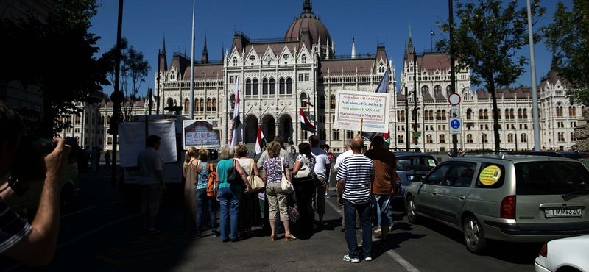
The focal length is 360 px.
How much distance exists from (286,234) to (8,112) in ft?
17.8

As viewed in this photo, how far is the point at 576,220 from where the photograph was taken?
5.18m

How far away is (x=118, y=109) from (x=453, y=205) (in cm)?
1437

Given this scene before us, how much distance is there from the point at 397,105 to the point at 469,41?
60.2 metres

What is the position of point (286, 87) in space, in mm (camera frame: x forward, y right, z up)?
(65438, -1542, 8781)

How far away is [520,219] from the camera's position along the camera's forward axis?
5180 millimetres

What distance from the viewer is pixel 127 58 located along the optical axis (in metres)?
28.3

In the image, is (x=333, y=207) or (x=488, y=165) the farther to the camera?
(x=333, y=207)

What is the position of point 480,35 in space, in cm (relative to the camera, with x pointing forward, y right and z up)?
(1288, 666, 360)

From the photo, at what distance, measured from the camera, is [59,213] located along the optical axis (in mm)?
1823

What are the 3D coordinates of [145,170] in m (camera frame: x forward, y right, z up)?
(7.07, -2.93, -0.67)

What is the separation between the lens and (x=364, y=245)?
5.43 m

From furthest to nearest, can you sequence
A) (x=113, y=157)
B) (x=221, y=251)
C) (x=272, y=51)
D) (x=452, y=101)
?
(x=272, y=51) > (x=113, y=157) > (x=452, y=101) > (x=221, y=251)

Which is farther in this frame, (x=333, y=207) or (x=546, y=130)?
(x=546, y=130)

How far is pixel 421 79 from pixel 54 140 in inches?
3146

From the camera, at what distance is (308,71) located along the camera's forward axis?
65375 mm

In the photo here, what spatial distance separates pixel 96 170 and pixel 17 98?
1103 cm

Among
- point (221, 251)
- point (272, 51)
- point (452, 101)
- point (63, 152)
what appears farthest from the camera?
point (272, 51)

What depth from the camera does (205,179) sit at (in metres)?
7.37

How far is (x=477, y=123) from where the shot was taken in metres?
69.6

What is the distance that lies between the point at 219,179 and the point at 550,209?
17.3 feet

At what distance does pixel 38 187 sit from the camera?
798 centimetres

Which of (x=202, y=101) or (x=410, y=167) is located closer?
(x=410, y=167)
